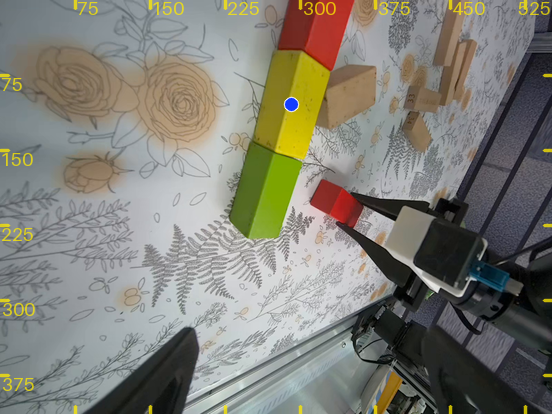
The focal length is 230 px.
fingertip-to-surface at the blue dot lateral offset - Left by 0.010 m.
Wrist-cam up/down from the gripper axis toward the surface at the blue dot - Up.
